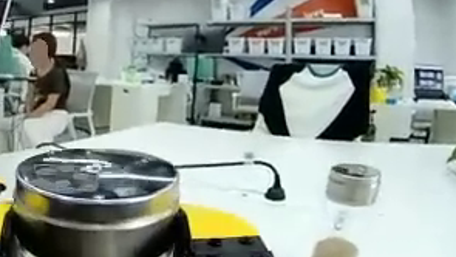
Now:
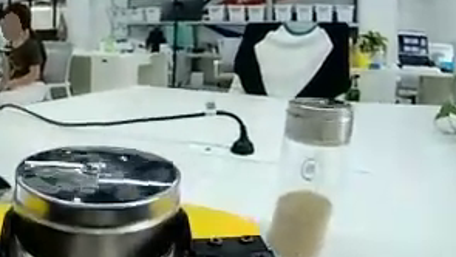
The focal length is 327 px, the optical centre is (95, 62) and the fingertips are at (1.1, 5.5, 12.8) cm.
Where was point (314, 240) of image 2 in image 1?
out of view
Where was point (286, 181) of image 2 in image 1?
[317, 229]
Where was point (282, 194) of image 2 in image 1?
[318, 242]
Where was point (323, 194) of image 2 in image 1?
[351, 240]
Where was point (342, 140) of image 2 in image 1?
[370, 197]
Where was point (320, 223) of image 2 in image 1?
out of view
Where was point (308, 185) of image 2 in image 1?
[337, 233]
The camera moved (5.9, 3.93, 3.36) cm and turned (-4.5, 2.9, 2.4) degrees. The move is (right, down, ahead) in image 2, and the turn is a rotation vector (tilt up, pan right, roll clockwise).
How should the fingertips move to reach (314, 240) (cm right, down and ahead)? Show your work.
In image 1: out of view, so can't triangulate
Depth ≈ 17.8 cm
Right of the camera ≈ 16.5 cm
Down from the camera ≈ 13.5 cm
Offset = (right, down, depth) − fingertips = (16.5, 13.5, 17.8) − (1.1, 5.5, 12.8) = (15.4, 8.0, 5.0) cm
Between the fingers? no
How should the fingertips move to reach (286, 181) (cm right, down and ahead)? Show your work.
In image 1: (317, 229)
Lens distortion: too large to triangulate
Depth ≈ 20.2 cm
Right of the camera ≈ 14.2 cm
Down from the camera ≈ 8.9 cm
Offset = (right, down, depth) − fingertips = (14.2, 8.9, 20.2) − (1.1, 5.5, 12.8) = (13.1, 3.4, 7.4) cm
Between the fingers? no
